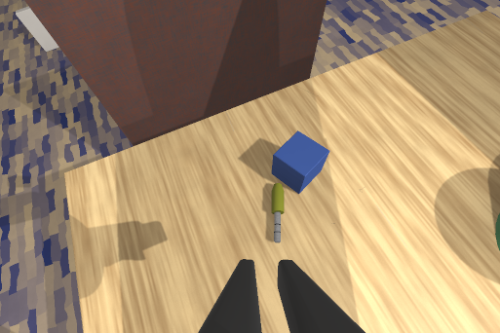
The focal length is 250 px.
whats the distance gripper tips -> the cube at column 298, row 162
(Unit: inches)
Estimated at 5.3 inches.

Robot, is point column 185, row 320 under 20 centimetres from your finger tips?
Yes

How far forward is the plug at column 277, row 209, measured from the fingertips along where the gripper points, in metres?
0.117 metres in the pointing direction.

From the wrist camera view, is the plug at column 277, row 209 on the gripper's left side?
No

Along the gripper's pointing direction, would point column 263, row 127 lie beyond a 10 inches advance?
No

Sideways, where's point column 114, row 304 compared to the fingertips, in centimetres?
About 12.9 centimetres to the left.

